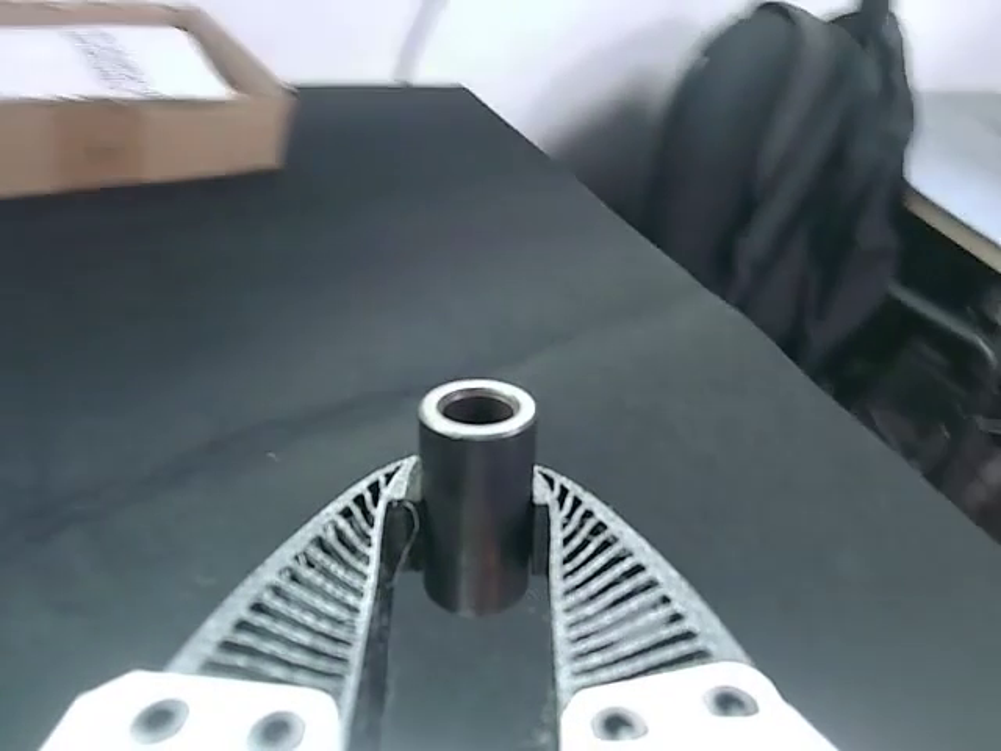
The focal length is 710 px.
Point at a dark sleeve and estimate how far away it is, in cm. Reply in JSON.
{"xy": [479, 531], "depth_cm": 11.7}
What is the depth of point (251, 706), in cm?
7.3
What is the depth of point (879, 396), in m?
1.168
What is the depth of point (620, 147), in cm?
88.9
